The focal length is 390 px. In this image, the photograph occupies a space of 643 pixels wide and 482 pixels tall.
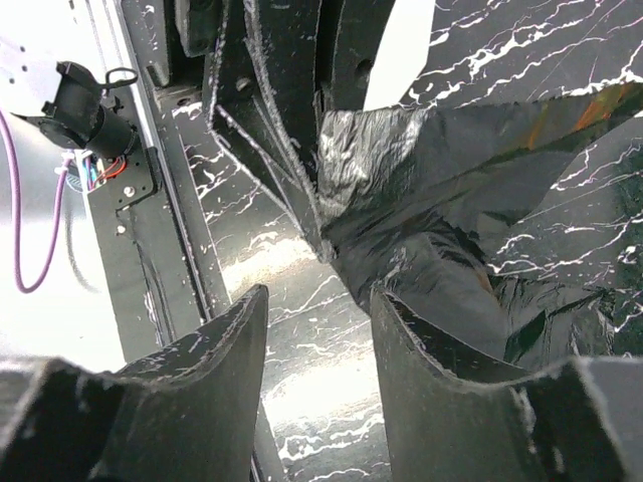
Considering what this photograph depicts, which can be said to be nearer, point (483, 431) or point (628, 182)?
point (483, 431)

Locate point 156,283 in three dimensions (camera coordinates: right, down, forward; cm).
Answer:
(-22.2, 5.0, 51.3)

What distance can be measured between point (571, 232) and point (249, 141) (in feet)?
1.24

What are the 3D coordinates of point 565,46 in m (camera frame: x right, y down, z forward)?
(0.271, -0.225, 0.440)

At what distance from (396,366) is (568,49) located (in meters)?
0.49

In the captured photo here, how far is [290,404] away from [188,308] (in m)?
0.17

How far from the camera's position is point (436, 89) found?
18.45 inches

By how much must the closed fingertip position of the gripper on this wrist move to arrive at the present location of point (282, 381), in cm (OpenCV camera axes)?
(-4.7, 13.6, 30.1)

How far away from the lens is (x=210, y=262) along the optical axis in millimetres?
505

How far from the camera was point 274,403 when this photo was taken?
448mm

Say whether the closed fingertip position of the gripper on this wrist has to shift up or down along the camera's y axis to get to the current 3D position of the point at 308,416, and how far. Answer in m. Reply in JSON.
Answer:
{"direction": "down", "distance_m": 0.170}

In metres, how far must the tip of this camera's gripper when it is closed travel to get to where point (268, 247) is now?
0.34

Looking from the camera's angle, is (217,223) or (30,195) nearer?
(217,223)

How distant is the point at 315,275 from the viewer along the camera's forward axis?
1.521ft

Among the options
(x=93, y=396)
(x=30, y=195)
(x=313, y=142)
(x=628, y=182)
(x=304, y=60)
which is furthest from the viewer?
(x=30, y=195)

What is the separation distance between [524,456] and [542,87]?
0.49 m

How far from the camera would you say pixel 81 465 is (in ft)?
0.12

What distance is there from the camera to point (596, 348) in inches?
14.86

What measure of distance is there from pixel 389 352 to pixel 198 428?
2.32 inches

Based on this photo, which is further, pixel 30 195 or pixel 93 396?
pixel 30 195

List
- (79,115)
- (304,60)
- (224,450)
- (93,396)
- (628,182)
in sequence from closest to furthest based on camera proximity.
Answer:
(93,396) → (224,450) → (304,60) → (628,182) → (79,115)

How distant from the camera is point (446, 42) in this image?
477mm

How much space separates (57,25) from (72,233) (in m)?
0.38

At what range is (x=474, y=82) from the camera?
459 mm

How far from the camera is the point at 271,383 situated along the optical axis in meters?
0.45

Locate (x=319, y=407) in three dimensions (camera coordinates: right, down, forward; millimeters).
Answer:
(-6, 179, 434)

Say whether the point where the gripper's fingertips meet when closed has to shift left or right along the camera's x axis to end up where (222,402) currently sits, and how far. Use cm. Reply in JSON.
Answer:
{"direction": "left", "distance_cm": 1.8}
